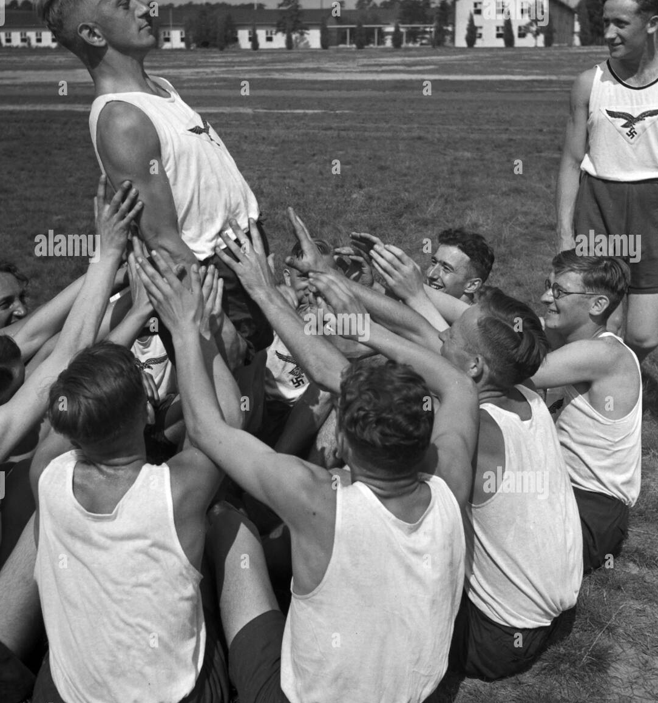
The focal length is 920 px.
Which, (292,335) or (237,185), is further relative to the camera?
(237,185)

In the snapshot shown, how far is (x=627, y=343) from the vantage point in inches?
218

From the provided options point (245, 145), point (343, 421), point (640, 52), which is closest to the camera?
point (343, 421)

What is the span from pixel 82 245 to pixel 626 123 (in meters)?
6.68

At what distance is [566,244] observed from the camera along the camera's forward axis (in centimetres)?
542

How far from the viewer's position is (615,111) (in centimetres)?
514

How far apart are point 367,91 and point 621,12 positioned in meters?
23.8

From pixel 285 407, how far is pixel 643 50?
279 cm

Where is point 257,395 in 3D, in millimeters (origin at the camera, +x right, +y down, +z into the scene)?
(-346, 212, 4444)

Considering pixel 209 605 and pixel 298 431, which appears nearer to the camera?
pixel 209 605

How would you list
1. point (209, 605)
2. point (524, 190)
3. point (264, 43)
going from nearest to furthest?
point (209, 605) < point (524, 190) < point (264, 43)

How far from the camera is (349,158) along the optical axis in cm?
1586

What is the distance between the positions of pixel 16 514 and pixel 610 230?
3.65 metres

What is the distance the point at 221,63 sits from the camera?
36033mm

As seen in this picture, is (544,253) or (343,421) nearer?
(343,421)

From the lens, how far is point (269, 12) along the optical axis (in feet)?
151

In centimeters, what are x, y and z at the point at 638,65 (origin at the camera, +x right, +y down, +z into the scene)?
(173, -160, 511)

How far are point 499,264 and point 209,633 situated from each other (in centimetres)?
684

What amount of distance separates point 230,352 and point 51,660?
1324 mm

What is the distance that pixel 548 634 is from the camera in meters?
3.45

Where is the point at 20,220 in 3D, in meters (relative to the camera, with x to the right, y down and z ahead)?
(-3.91, -1.66, 11.66)

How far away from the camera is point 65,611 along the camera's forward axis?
107 inches

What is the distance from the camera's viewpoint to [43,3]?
12.0 ft
